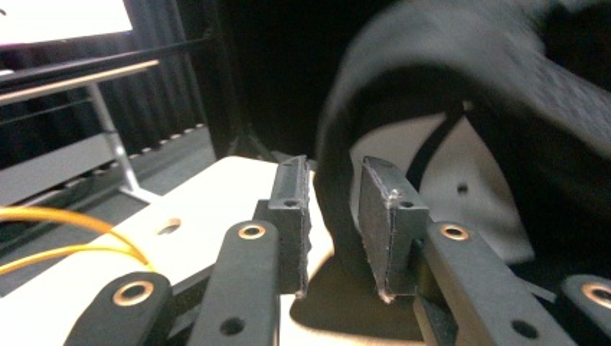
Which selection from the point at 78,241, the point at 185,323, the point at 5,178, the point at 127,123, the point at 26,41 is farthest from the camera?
the point at 127,123

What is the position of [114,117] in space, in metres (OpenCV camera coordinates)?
(-1.291, -0.378, 2.100)

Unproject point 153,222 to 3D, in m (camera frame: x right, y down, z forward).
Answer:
(-0.260, 0.084, 0.531)

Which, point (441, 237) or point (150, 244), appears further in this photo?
point (150, 244)

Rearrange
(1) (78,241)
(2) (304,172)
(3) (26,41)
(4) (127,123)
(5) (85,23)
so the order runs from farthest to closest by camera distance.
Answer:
(4) (127,123) > (1) (78,241) > (5) (85,23) > (3) (26,41) > (2) (304,172)

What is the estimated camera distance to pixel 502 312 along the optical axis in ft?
0.16

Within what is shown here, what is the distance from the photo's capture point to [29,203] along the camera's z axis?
5.773 feet

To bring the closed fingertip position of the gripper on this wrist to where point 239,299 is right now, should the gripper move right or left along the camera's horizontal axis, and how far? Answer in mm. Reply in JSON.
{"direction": "left", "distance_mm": 21}

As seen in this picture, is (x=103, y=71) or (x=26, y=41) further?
(x=26, y=41)

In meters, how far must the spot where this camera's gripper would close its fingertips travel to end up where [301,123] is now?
1.51

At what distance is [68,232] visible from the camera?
154.9 cm

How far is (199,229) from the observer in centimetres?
50.4

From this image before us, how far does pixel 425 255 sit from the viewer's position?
71mm

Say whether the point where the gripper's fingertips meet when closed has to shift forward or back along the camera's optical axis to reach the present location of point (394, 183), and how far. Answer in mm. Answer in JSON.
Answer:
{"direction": "back", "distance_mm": 27}

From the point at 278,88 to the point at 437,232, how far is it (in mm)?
1529

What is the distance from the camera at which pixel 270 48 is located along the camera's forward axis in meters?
1.42

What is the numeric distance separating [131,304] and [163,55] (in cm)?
126.9

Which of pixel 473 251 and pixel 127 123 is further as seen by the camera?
pixel 127 123

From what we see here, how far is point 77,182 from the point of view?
6.233 feet

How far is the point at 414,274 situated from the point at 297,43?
4.592ft

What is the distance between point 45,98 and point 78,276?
1774 mm

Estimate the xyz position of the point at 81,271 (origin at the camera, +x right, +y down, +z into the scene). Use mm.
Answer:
(-320, 140, 443)

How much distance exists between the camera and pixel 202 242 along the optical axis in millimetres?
475

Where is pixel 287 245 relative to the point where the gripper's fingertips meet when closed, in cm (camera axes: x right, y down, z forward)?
(-1.4, 1.1, -3.5)

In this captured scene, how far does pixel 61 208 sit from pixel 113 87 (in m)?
0.83

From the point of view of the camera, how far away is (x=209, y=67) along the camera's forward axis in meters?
1.49

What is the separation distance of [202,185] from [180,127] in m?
2.14
